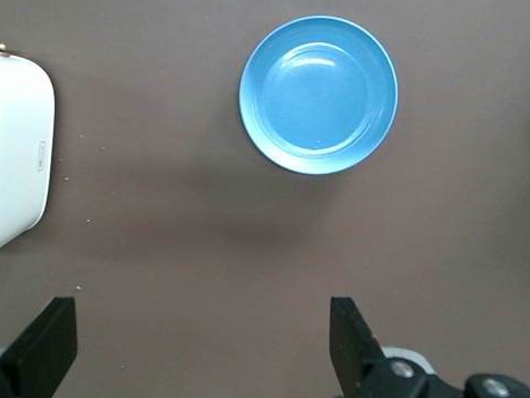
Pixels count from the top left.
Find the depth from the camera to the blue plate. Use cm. 55.5 centimeters.
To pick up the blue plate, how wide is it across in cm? 19.7 centimeters.
